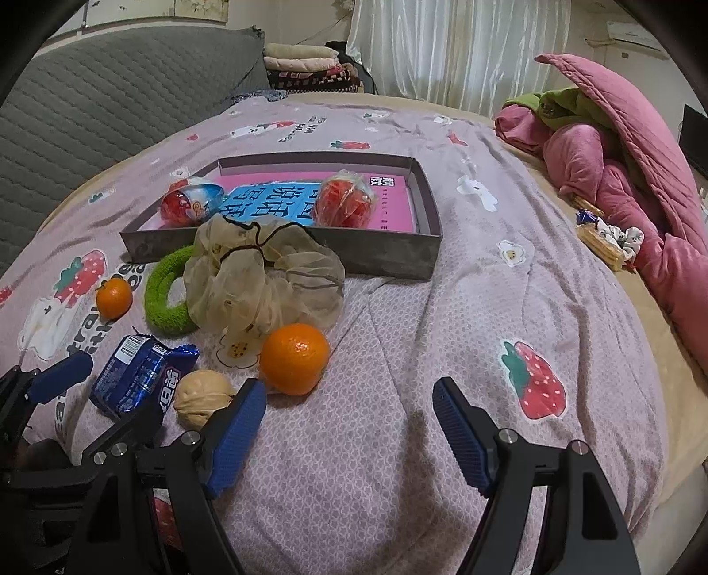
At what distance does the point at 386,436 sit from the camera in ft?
0.41

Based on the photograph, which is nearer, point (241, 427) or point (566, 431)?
point (241, 427)

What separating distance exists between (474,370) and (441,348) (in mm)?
24

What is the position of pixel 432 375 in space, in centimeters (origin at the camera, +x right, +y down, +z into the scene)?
(4.5, 3.7, 14.4)

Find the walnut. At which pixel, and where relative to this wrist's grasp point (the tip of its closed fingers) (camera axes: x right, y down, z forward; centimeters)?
(204, 396), offset (-7.3, 0.6, -1.6)

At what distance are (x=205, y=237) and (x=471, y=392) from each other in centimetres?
18.3

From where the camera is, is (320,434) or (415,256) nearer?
(320,434)

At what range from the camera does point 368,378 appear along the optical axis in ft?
0.49

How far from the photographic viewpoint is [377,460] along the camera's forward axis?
0.384ft

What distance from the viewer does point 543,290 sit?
0.668ft

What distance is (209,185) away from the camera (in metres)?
0.23

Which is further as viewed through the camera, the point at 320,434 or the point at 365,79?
the point at 365,79

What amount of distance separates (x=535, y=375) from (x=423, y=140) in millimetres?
555

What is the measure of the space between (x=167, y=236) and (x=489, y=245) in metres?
0.31

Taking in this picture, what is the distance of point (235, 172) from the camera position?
35.4 centimetres

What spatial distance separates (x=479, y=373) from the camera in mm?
143

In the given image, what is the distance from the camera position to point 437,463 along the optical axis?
0.12 meters

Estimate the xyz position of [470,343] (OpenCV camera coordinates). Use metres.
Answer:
(0.074, 0.021, 0.157)

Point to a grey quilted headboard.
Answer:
[111,102]
